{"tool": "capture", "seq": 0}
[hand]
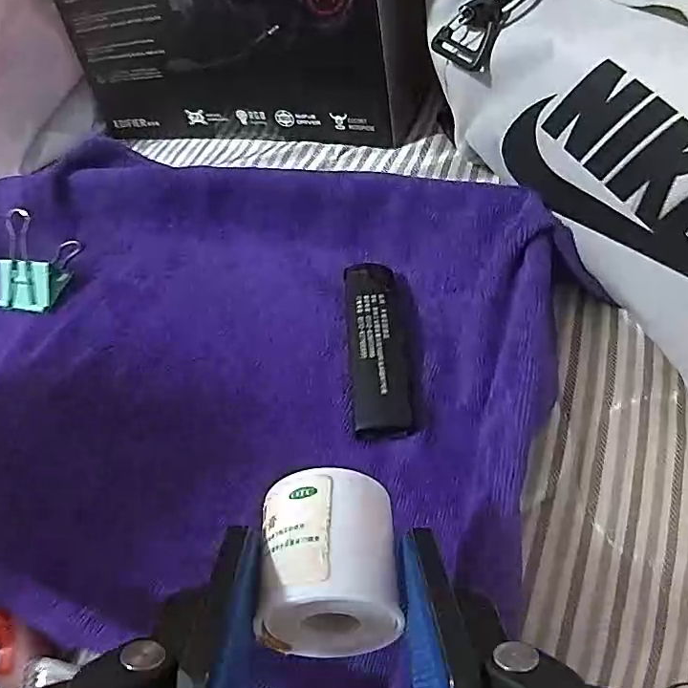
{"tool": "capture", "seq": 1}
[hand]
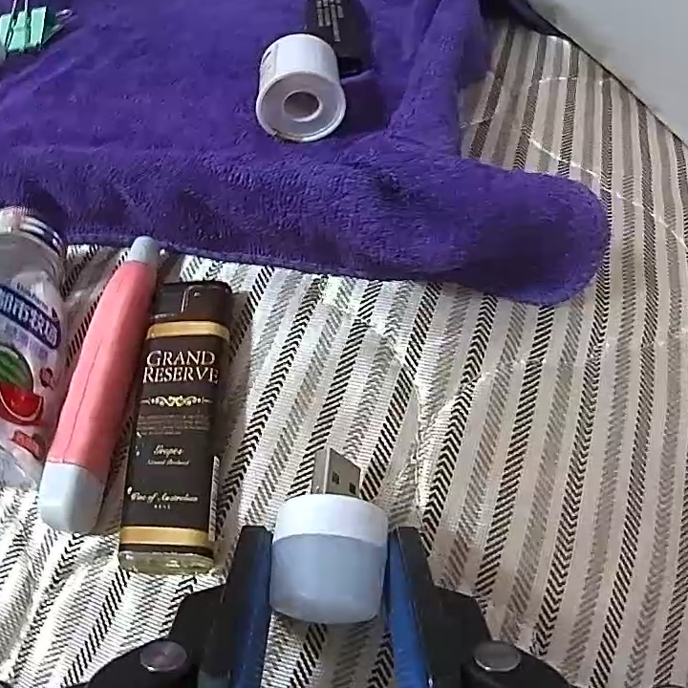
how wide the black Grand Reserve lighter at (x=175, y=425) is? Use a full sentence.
Edge to edge, the black Grand Reserve lighter at (x=175, y=425) spans 23mm.
